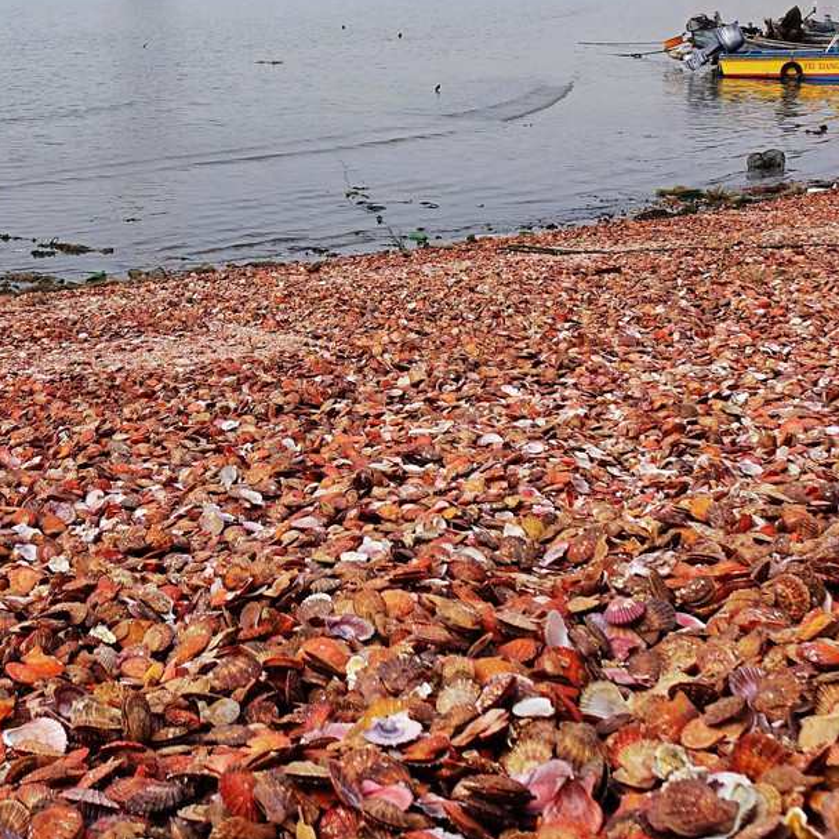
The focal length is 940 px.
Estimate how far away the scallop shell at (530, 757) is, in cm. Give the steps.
Endpoints: (507, 775), (545, 741)
True span ~ 15.2 cm
Span in the image = sqrt((545 - 507)**2 + (775 - 741)**2) = 51 px
Depth = focal length * true span / span in the image = 940 * 15.2 / 51 = 280.2 cm
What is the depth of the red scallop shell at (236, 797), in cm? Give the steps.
Endpoints: (238, 768), (238, 817)
True span ~ 13.9 cm
Span in the image = 817 - 768 = 49 px
Depth = focal length * true span / span in the image = 940 * 13.9 / 49 = 266.7 cm
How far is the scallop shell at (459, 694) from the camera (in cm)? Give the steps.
Endpoints: (435, 704), (478, 689)
True span ~ 15.3 cm
Span in the image = sqrt((478 - 435)**2 + (704 - 689)**2) = 46 px
Depth = focal length * true span / span in the image = 940 * 15.3 / 46 = 312.7 cm
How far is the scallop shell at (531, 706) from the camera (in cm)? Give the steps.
Endpoints: (511, 709), (555, 708)
True span ~ 14.1 cm
Span in the image = sqrt((555 - 511)**2 + (709 - 708)**2) = 44 px
Depth = focal length * true span / span in the image = 940 * 14.1 / 44 = 301.2 cm
